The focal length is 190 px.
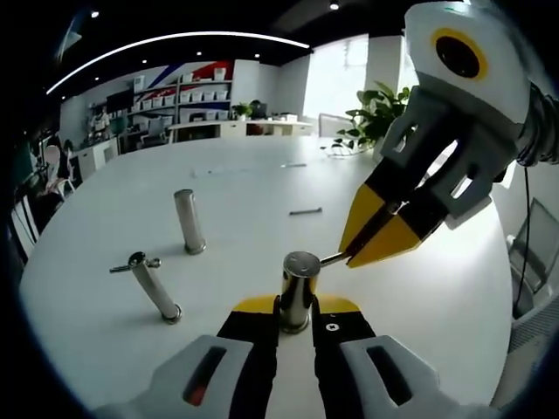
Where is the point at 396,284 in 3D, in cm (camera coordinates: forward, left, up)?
(15.9, -10.9, -7.3)

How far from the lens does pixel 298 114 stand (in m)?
4.126

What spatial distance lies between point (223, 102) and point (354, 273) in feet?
16.775

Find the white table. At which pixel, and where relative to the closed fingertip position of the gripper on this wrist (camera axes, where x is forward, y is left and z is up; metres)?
(436, 287), offset (0.035, -0.162, -0.027)

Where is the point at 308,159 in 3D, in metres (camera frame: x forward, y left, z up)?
(0.558, -0.054, 0.168)

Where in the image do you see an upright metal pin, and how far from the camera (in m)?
(299, 277), 0.089 m

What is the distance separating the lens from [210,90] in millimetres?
3704

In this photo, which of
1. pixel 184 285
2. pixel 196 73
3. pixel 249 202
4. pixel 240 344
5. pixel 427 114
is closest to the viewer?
pixel 240 344

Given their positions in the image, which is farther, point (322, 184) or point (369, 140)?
point (369, 140)

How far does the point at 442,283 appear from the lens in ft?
0.509

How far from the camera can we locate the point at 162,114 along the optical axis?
10.657 ft

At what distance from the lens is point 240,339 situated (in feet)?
0.198

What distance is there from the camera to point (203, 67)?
3.387 m

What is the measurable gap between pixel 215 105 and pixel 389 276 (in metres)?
5.094

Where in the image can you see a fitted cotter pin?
(120, 268)

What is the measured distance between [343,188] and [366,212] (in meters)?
0.275

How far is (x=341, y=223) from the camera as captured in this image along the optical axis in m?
0.254

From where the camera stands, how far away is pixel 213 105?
3848 mm

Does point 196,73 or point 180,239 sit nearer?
point 180,239

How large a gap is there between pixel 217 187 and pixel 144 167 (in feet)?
1.094
